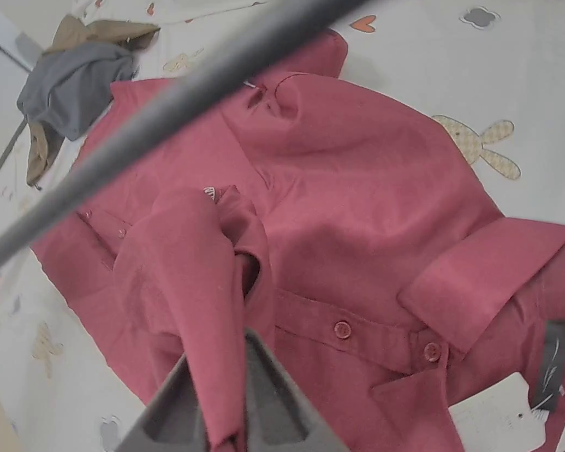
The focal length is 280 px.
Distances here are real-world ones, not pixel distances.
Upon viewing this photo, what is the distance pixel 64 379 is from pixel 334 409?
1.042 feet

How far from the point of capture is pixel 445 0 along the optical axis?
264 mm

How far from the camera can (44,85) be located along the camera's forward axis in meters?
0.408

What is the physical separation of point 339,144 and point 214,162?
142 mm

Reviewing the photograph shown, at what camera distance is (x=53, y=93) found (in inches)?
16.20

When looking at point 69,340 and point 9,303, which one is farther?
point 9,303

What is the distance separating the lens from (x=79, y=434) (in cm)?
23.1

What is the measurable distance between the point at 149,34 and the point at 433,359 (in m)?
0.772

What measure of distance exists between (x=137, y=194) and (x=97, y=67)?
1.185ft

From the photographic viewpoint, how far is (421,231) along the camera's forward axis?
0.580 feet

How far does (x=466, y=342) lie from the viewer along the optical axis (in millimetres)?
147

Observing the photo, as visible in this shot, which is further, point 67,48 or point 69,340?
point 67,48

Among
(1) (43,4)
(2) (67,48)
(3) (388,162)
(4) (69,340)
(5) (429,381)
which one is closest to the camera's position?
(5) (429,381)

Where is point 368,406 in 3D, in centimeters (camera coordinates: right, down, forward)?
(5.9, 11.7, 17.1)

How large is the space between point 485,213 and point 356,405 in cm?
14.5

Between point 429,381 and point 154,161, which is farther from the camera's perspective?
point 154,161

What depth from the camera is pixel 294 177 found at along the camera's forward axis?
0.239 m

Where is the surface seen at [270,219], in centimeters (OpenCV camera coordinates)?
(-0.9, -0.5, 22.5)

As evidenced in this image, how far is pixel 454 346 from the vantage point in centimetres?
15.1

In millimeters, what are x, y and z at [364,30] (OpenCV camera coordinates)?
(109, -230, 295)

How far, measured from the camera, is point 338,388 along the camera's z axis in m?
0.180

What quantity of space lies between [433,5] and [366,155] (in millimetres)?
259

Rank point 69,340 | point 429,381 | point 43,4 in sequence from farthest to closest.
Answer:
point 43,4, point 69,340, point 429,381
